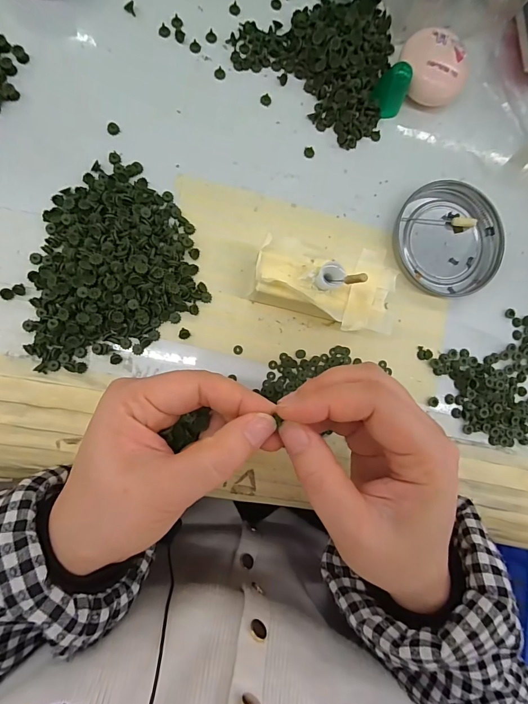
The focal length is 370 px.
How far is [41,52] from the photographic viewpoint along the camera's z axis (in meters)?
0.229

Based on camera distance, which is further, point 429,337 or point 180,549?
point 180,549

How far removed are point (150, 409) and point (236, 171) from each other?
169 mm

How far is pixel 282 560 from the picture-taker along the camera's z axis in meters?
0.296

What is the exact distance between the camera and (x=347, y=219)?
0.833 ft

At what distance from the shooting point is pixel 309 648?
208mm

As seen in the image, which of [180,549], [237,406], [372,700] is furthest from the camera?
[180,549]

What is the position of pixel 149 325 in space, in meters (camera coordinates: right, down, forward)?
(-0.071, -0.017, 0.229)

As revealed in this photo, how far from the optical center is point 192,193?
23.9cm

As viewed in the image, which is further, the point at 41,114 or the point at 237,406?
the point at 41,114

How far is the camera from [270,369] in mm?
242

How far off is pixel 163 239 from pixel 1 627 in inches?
8.81

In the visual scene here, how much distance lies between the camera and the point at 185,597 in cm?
21.3

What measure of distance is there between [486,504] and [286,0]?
376 mm

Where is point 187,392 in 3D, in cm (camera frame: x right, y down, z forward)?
(-3.6, 1.9, 17.2)

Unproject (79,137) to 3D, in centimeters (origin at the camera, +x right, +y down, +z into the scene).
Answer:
(-11.6, -13.5, 23.0)

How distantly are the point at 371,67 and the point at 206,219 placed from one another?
0.516ft

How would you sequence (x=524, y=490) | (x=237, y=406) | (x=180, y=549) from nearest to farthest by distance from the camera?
(x=237, y=406) < (x=524, y=490) < (x=180, y=549)

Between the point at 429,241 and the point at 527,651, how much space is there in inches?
33.48

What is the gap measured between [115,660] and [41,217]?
0.787ft

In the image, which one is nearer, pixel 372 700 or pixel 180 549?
pixel 372 700

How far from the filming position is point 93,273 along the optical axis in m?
0.214

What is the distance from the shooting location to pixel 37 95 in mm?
229
